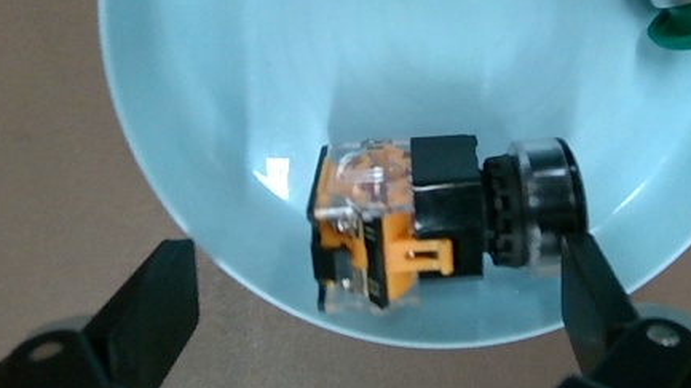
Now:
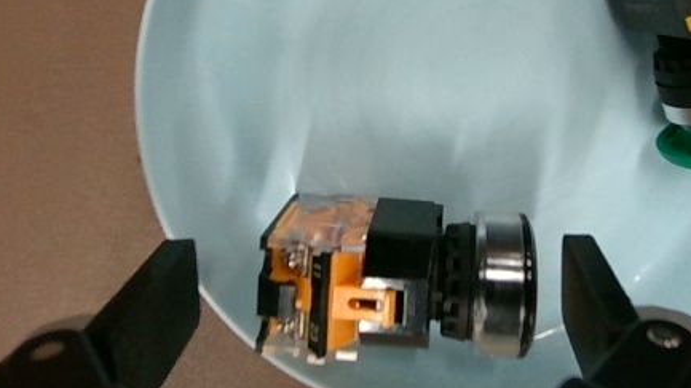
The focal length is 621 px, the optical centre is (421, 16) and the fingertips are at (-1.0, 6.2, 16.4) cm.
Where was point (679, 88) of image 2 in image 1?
out of view
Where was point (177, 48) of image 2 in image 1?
[145, 37]
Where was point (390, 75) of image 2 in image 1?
[365, 21]
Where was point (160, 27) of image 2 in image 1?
[120, 19]
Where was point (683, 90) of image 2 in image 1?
out of view
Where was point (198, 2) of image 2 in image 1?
out of view
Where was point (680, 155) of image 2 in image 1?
[673, 39]
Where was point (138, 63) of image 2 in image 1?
[105, 58]
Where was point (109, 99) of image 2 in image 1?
[94, 102]
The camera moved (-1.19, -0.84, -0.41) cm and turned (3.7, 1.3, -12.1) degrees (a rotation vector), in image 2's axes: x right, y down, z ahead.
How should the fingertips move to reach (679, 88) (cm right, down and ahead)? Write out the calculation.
Match in image 1: out of view, so can't triangulate
Depth ≈ 16.6 cm
Right of the camera = (x - centre x) × depth / focal length = (679 - 421) × 16.6 / 621 = 6.9 cm
Down from the camera = (y - centre y) × depth / focal length = (88 - 16) × 16.6 / 621 = 1.9 cm
From the fingertips = (right, down, depth) - fingertips = (6.9, 1.9, 16.6) - (-1.0, 6.2, 16.4) = (7.9, -4.3, 0.2) cm
Between the fingers? no
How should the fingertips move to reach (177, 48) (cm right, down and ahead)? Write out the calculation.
Match in image 1: (145, 37)
Lens distortion: small
With the camera's turn undone = (145, 37) rotated by (-3.7, -1.3, 12.1) degrees = (125, 17)
Parallax in x = 125 - 177 = -52 px
Pixels from centre = 125 - 421 = -296 px
Depth = (focal length × move right - pixels from centre × move ahead) / parallax = (621 × (-1.19) - (-296) × (-0.41)) / (-52) = (-738.99 - 121.36) / (-52) = -860.35 / (-52) = 16.5 cm
Right of the camera = (x - centre x) × depth / focal length = (177 - 421) × 16.5 / 621 = -6.5 cm
Down from the camera = (y - centre y) × depth / focal length = (48 - 16) × 16.5 / 621 = 0.9 cm
From the fingertips = (right, down, depth) - fingertips = (-6.5, 0.9, 16.5) - (-1.0, 6.2, 16.4) = (-5.5, -5.3, 0.1) cm
Between the fingers? no
